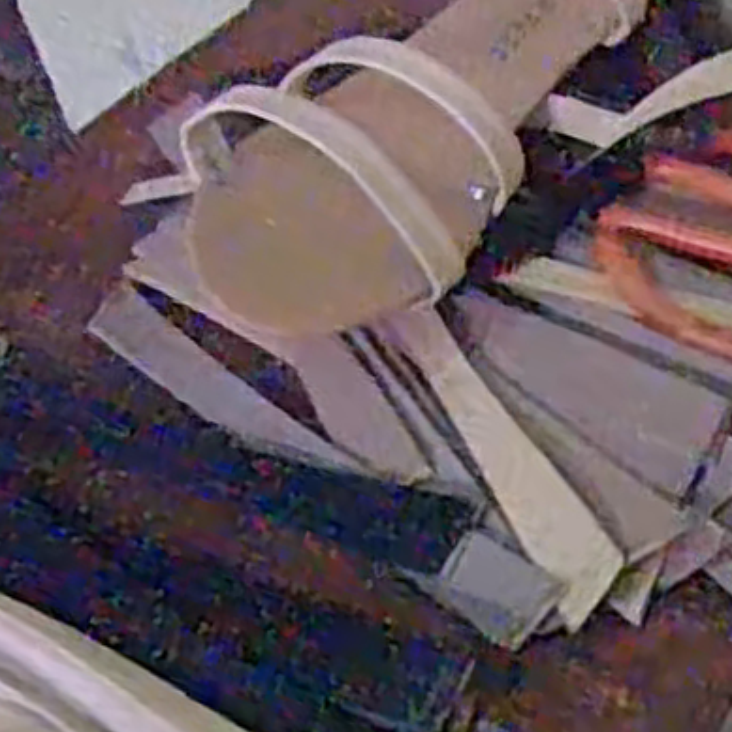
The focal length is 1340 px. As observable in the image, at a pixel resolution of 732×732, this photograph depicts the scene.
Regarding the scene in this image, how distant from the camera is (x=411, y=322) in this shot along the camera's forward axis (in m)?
0.390

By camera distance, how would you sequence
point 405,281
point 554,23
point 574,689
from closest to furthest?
1. point 574,689
2. point 405,281
3. point 554,23

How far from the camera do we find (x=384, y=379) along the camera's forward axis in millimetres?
394

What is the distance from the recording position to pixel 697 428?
360 mm

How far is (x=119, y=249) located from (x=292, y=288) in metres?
0.068

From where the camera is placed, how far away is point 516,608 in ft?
1.157

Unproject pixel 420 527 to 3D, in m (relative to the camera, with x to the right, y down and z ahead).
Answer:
(0.015, 0.043, 0.367)

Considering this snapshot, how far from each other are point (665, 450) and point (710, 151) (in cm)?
11.3

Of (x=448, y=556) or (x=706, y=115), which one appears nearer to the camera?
(x=448, y=556)

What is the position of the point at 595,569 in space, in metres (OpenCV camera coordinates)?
(0.059, 0.052, 0.350)

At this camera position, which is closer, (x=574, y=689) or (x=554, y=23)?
(x=574, y=689)

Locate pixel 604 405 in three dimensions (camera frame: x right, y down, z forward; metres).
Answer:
(0.066, 0.011, 0.370)

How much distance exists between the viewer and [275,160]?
0.398 m

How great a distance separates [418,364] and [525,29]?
134 mm

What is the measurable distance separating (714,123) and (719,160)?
1.2 cm

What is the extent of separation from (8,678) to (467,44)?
9.65 inches

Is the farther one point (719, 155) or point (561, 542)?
point (719, 155)

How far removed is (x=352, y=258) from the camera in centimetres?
40.0

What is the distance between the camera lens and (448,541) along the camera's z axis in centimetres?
36.5

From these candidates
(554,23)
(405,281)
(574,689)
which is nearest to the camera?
(574,689)

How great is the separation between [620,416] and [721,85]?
119 mm

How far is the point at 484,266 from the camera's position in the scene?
39.0 cm

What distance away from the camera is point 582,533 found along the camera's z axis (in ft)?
1.172
